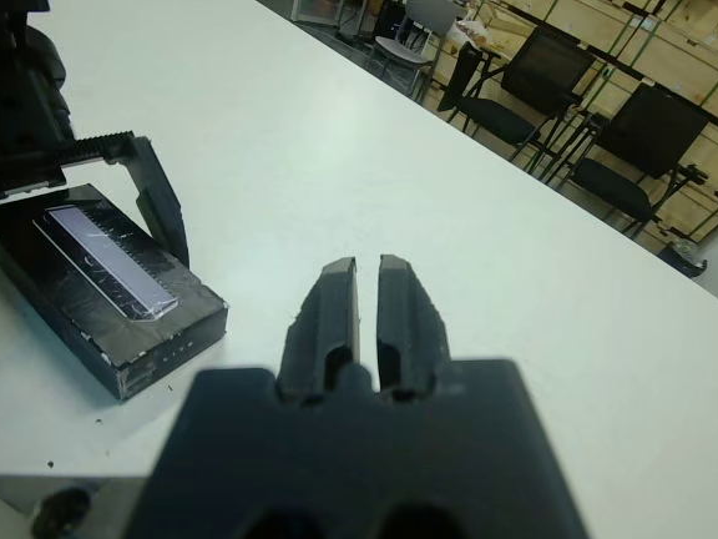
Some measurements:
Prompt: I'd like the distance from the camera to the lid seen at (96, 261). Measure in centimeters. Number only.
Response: 17.8

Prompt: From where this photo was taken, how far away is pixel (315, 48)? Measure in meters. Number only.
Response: 0.667

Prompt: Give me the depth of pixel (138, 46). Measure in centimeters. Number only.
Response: 42.5

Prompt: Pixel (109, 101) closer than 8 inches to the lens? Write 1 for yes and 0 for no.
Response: 0

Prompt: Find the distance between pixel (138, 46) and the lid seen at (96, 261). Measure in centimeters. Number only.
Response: 37.1

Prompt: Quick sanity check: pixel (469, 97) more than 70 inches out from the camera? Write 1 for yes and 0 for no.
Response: 1

